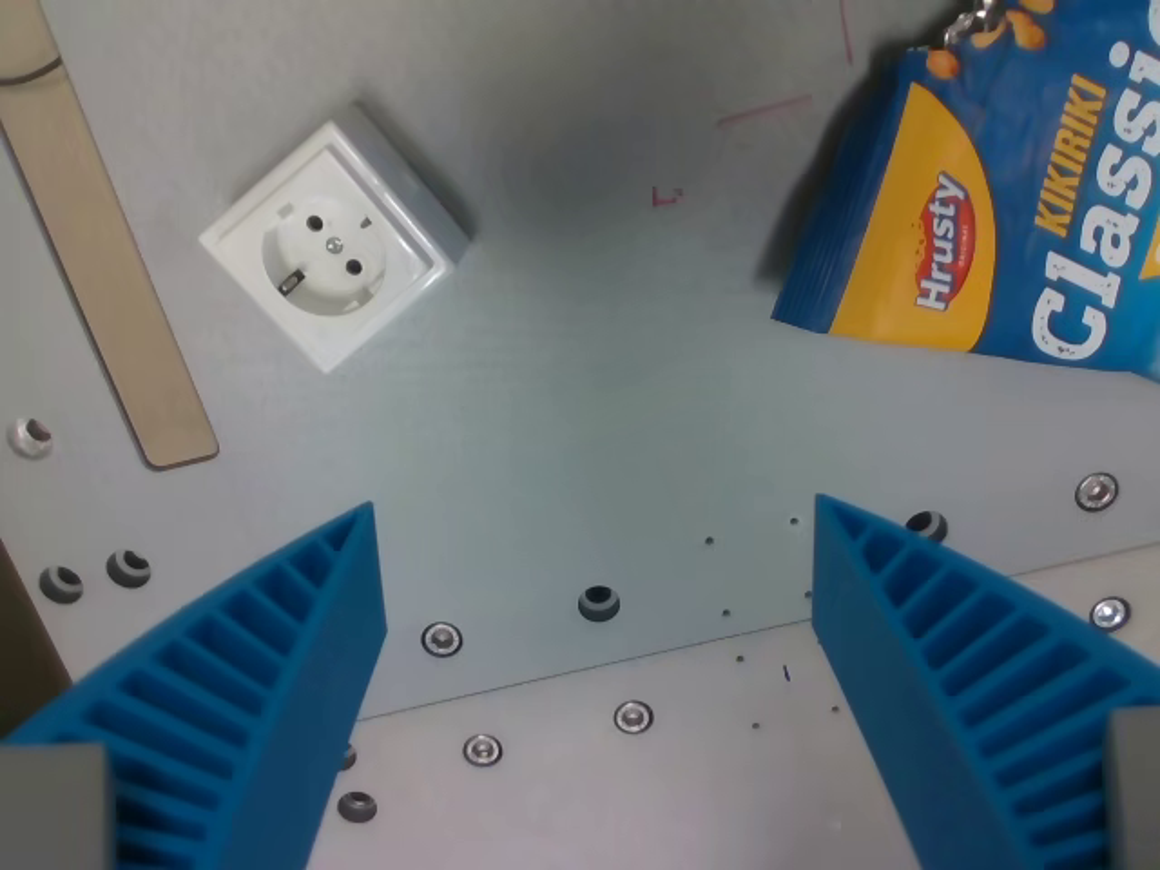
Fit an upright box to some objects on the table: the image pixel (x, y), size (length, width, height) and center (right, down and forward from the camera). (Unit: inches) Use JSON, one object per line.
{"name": "white power socket", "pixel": [341, 236], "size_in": [2.5, 2.4, 2.0], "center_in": [-3.3, -2.8, 15.3]}

